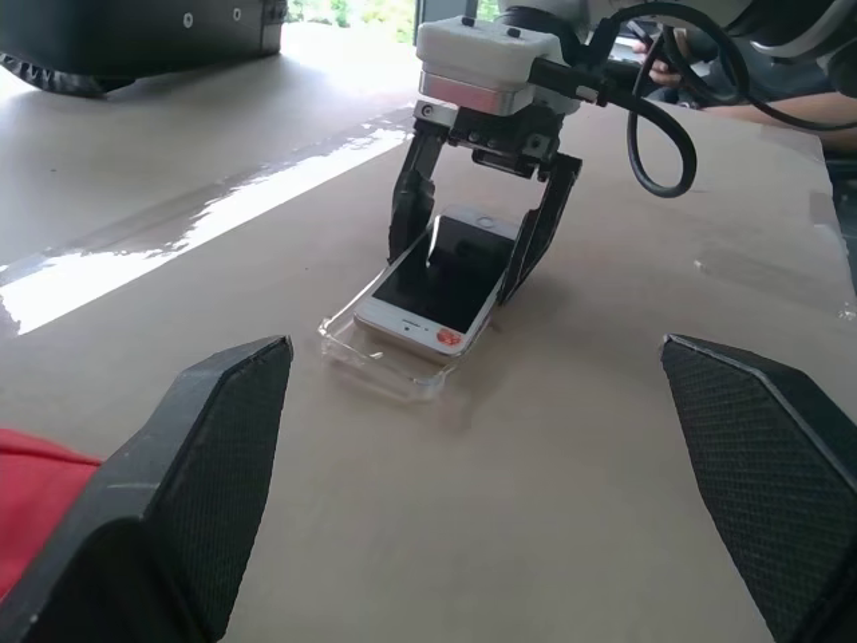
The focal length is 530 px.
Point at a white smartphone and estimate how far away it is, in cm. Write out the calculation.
Location: (433, 302)
Edges: (400, 257), (494, 302)
Size in the image = √((494 - 400)² + (302 - 257)²) = 104 px
True size ≈ 5.5 cm
Depth = focal length · true size / size in the image = 530 · 5.5 / 104 = 28.0 cm
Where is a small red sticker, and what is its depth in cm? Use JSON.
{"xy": [450, 338], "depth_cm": 23.9}
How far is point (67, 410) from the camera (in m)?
0.191
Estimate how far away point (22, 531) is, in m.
0.127
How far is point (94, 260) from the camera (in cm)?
26.4
